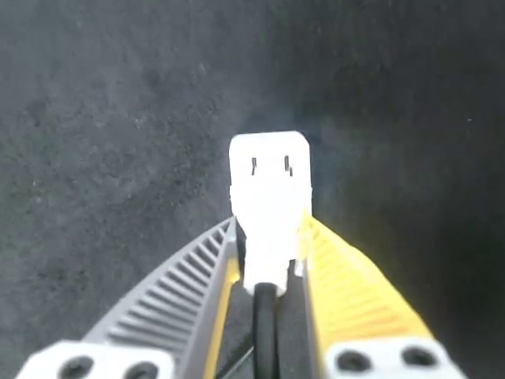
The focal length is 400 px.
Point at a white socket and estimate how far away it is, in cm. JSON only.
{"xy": [270, 171], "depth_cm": 13.2}
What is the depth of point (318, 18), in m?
0.146
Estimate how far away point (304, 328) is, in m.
0.186
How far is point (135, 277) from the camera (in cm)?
17.9
